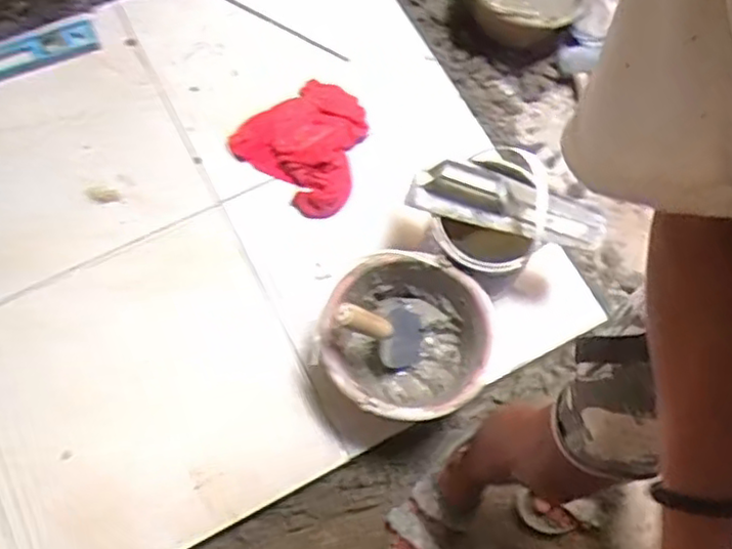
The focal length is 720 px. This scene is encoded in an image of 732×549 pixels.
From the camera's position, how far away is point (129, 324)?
50.07 inches

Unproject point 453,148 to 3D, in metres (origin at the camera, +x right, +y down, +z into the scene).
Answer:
(0.177, -0.258, 1.461)

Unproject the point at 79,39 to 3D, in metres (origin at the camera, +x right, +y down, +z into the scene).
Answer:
(-0.611, -0.501, 1.529)

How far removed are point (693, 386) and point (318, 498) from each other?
2.726 feet

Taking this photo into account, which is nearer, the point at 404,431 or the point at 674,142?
the point at 674,142

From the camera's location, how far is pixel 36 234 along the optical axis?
4.382ft

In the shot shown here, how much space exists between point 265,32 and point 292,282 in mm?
547

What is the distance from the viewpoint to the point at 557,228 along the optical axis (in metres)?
1.062

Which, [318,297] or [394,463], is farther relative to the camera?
[318,297]

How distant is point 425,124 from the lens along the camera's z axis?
1.427 meters

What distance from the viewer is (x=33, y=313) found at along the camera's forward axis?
1239 mm

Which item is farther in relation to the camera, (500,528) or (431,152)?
(431,152)

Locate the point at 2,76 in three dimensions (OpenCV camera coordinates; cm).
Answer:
(-75.7, -41.3, 149.5)

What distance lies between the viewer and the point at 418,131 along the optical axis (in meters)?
1.414

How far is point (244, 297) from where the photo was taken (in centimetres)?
133.4

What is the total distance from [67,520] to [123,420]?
6.76 inches

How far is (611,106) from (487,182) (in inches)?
29.04

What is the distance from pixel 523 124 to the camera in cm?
144.2

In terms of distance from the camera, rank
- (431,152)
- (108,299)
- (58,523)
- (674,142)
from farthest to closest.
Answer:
1. (431,152)
2. (108,299)
3. (58,523)
4. (674,142)

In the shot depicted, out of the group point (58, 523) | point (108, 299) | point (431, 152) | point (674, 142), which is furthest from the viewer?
point (431, 152)

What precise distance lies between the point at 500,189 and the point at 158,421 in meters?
0.676

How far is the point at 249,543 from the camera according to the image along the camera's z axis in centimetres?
113.6

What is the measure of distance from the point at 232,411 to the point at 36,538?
35.6cm
